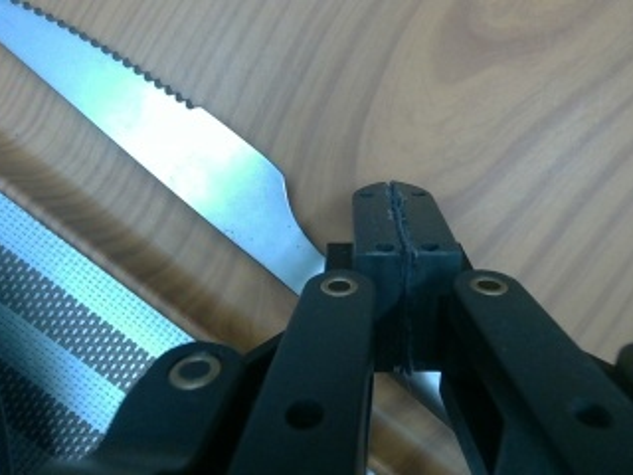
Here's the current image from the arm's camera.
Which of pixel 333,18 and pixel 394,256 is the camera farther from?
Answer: Pixel 333,18
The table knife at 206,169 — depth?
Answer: 0.108 metres
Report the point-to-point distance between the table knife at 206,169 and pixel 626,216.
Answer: 0.109 metres
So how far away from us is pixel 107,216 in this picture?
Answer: 0.108 metres
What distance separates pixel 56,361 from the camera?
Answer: 0.113 metres
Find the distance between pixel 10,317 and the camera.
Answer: 0.114 metres
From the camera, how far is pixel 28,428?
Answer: 0.113 metres
